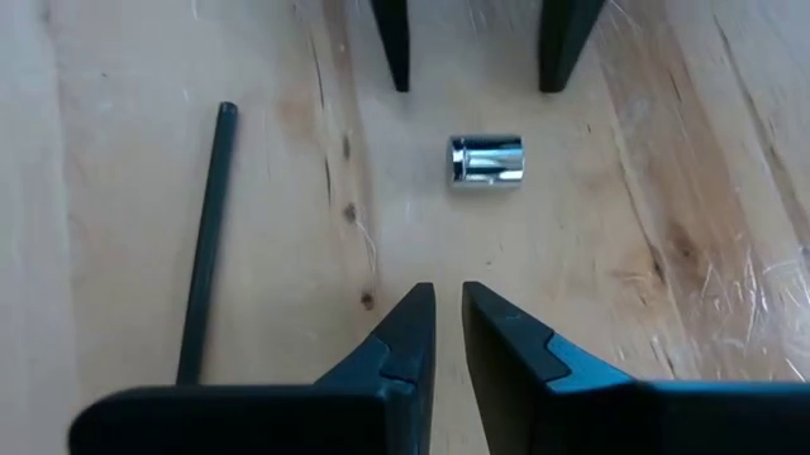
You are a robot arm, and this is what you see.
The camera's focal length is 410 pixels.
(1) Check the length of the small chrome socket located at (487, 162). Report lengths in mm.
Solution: 22 millimeters
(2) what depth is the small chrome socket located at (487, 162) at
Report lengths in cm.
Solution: 12 centimeters
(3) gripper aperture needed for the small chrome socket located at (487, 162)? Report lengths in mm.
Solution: 15 millimeters
